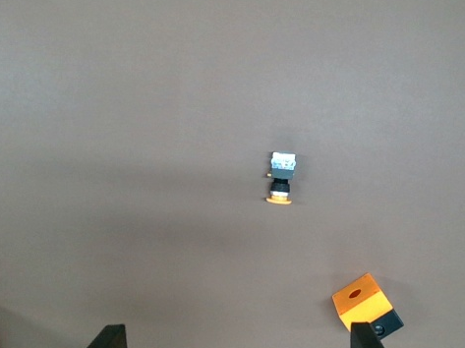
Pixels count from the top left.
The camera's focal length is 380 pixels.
The block near (x=361, y=302) within 10 inches of the fingers' ends?
A: Yes B: No
Answer:
B
